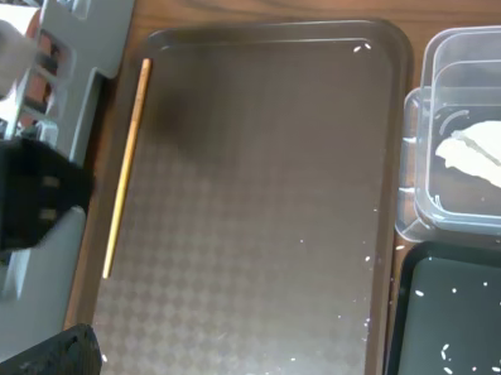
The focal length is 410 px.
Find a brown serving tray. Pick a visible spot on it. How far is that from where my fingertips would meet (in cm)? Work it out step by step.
Where the fingertips would meet: pixel (294, 363), depth ~ 9.5 cm
Brown serving tray: pixel (241, 308), depth ~ 37.5 cm
Forward = object depth - fingertip depth = 37.5 - 9.5 = 28.0 cm
Right of the fingertips ~ -4.9 cm
Down from the fingertips ~ 5.3 cm
Distance = sqrt(forward**2 + right**2 + down**2) = sqrt(28.0**2 + (-4.9)**2 + 5.3**2) = 28.9 cm
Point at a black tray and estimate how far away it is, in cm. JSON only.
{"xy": [463, 320], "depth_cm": 32.9}
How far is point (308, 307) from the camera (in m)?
0.36
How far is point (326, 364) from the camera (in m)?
0.35
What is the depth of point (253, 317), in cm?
37.0
